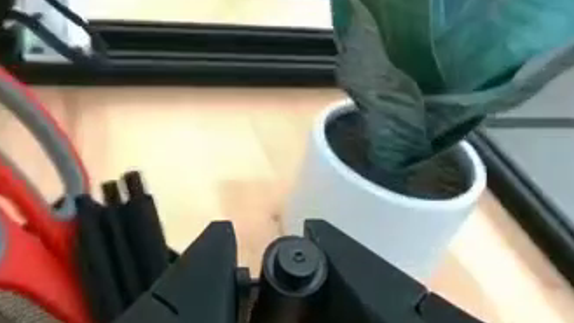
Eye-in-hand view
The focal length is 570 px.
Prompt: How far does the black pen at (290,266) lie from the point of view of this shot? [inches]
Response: 3.6 in

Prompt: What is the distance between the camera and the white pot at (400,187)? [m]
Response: 0.307 m

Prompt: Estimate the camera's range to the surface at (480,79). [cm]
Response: 25.1 cm

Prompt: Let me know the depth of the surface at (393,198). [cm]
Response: 28.7 cm

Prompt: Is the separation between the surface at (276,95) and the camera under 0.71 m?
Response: Yes

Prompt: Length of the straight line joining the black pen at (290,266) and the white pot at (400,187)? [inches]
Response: 8.8 in

